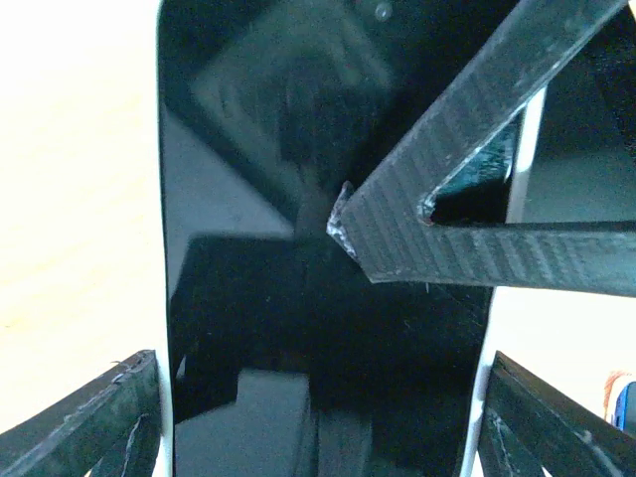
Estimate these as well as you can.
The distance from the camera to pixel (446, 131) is 0.062 m.
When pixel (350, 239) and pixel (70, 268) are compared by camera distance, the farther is pixel (70, 268).
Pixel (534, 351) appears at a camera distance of 0.305 m.
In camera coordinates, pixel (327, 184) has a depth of 0.083 m.
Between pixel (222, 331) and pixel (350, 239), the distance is 0.037 m.
